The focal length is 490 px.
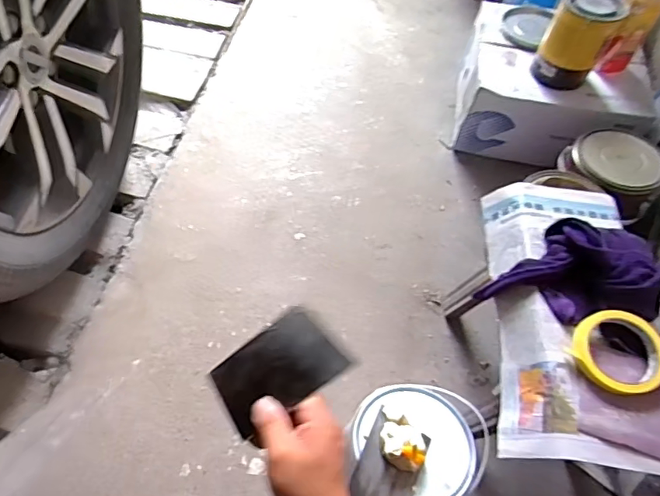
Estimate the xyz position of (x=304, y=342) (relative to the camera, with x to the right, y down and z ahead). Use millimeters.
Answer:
(-23, 82, 419)

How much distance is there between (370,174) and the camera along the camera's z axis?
1109 millimetres

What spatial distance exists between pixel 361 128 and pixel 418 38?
0.416 m

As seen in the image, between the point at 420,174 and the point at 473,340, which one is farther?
the point at 420,174

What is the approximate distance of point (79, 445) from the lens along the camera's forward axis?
680mm

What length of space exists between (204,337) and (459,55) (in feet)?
3.352

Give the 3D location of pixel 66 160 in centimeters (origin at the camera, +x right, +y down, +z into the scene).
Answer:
(-44.5, -14.9, 79.3)

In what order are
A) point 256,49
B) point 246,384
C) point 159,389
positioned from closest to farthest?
point 246,384
point 159,389
point 256,49

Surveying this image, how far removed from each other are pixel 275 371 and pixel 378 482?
0.849ft

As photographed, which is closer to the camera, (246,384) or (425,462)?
(246,384)

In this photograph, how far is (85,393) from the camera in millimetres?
740

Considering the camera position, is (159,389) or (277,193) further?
(277,193)

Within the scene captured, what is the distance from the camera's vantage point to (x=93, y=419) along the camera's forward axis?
0.711m

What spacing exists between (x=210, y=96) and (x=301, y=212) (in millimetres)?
421

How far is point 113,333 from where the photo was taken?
2.676ft

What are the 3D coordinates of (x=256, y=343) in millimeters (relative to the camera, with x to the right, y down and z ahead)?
(-68, 87, 438)

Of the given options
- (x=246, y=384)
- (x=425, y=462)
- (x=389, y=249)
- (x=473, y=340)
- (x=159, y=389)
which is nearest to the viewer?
(x=246, y=384)

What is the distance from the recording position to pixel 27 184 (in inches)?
28.49

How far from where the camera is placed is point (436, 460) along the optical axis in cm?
61.2

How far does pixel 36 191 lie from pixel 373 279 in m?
0.603

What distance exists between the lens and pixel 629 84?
3.579ft

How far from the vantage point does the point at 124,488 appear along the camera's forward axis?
66.8 cm

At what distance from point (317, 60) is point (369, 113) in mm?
233
